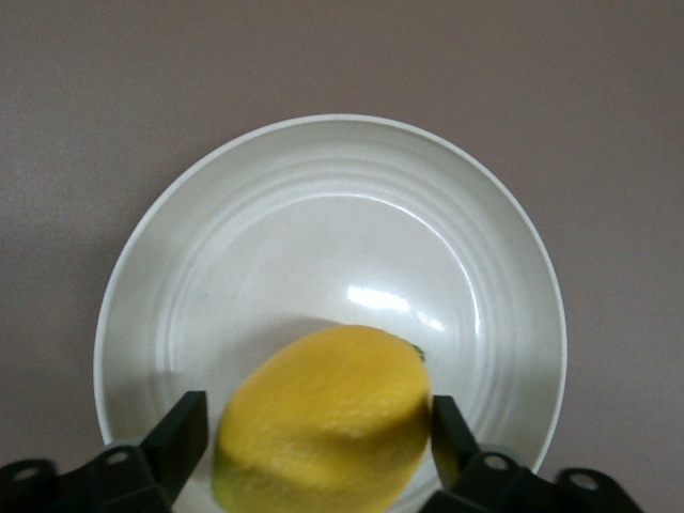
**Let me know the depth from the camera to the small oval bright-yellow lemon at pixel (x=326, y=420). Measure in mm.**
Roughly 127 mm.

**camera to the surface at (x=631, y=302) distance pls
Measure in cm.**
Roughly 23.3 cm.

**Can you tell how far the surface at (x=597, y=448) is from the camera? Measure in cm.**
Roughly 22.3 cm.

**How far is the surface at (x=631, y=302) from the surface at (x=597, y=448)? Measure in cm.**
Roughly 8.2 cm.

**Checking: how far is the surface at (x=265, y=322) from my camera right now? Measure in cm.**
Roughly 18.2 cm.

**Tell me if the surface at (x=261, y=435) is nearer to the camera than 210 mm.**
Yes.

